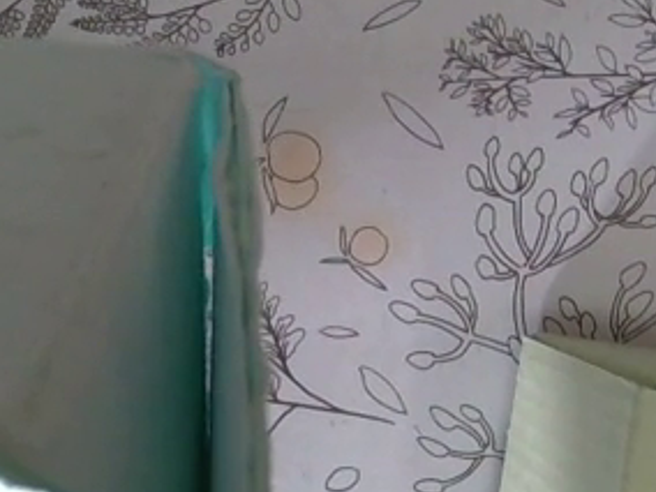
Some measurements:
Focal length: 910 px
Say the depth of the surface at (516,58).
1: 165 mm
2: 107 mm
1: 165 mm
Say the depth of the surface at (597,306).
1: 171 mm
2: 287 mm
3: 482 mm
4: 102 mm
1: 171 mm
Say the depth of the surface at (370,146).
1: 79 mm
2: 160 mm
2: 160 mm
